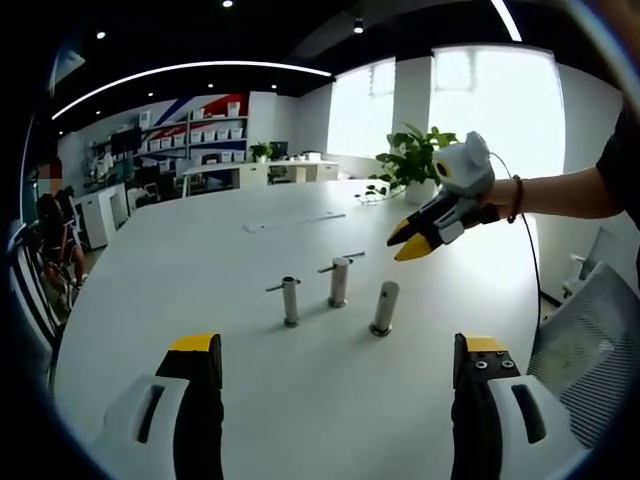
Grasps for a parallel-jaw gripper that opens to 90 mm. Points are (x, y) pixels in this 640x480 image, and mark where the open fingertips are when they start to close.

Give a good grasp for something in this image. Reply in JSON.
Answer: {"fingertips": [[328, 272], [356, 288]]}

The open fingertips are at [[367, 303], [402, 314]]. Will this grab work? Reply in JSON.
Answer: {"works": true}

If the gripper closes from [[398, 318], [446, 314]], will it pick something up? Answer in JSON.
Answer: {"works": false, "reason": "finger_hits_object"}

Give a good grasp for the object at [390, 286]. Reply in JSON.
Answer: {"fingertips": [[364, 305], [403, 307]]}

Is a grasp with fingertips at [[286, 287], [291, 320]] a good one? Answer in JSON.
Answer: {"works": true}

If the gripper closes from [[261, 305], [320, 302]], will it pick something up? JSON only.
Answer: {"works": true}

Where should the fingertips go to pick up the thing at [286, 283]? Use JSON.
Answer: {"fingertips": [[273, 301], [307, 304]]}

